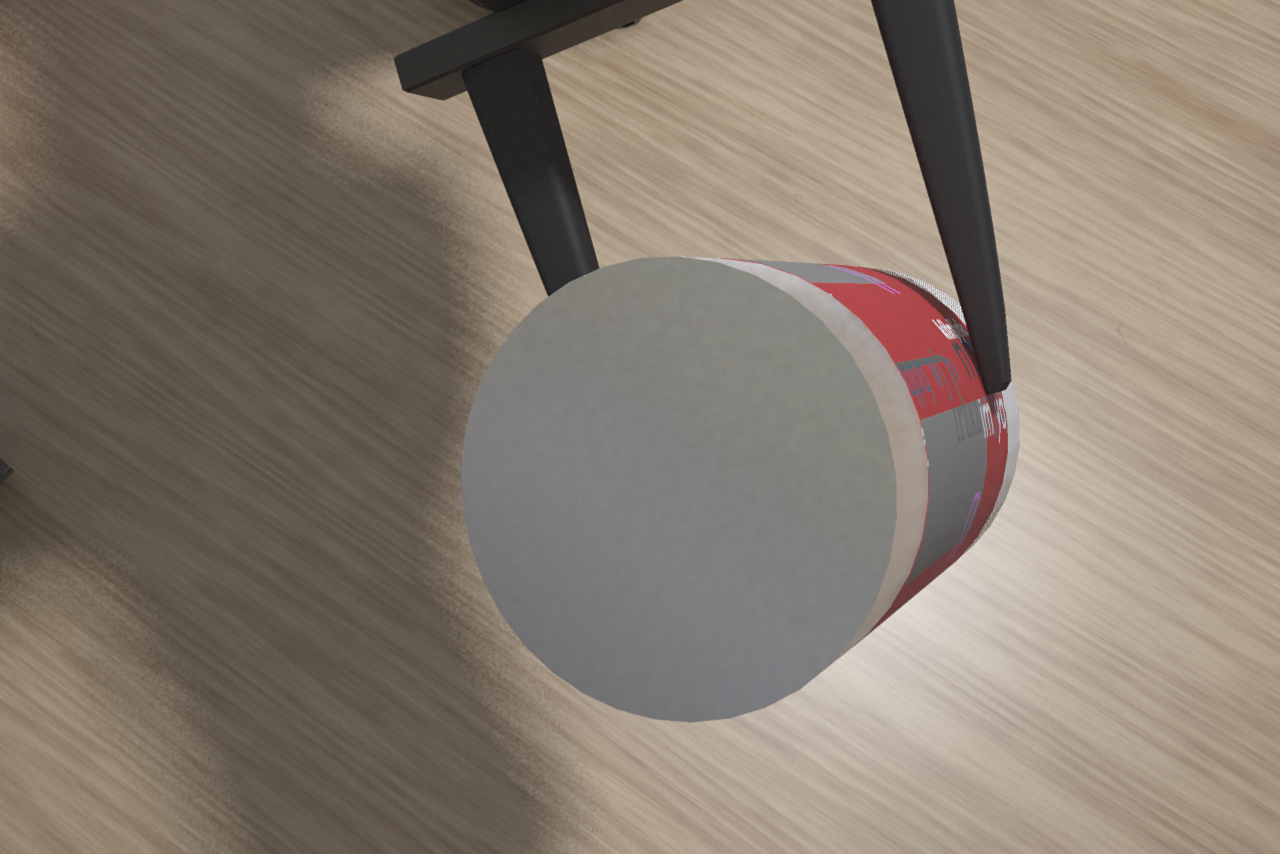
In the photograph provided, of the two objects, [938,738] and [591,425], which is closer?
[591,425]

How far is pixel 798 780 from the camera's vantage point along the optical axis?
428 mm

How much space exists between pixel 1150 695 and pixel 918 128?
0.923 ft

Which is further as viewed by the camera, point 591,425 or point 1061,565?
point 1061,565

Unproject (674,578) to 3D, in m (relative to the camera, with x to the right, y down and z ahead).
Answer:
(0.004, 0.016, 0.165)

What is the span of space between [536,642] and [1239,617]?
332 millimetres

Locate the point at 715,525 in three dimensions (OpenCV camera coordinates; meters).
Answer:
(0.008, 0.011, 0.162)

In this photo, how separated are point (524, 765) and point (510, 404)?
279 millimetres

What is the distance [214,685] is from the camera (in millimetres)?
441

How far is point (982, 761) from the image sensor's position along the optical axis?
0.429 meters

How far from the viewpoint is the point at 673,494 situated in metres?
0.164

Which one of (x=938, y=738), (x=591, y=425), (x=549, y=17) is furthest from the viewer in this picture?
(x=938, y=738)

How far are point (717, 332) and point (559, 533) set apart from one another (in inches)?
1.15

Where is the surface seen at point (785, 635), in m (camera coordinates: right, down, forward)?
(0.015, 0.022, 0.160)

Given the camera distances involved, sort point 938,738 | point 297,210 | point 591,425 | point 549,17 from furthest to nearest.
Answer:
point 297,210 → point 938,738 → point 549,17 → point 591,425

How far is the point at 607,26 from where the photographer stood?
0.744ft

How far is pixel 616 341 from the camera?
16.5 centimetres

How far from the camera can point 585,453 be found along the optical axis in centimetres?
16.8

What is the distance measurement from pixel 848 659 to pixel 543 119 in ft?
0.835

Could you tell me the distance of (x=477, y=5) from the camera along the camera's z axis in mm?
529

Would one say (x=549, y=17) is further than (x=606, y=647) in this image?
Yes

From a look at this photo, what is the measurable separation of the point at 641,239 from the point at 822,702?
0.530ft

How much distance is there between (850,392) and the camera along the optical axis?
15.5 centimetres
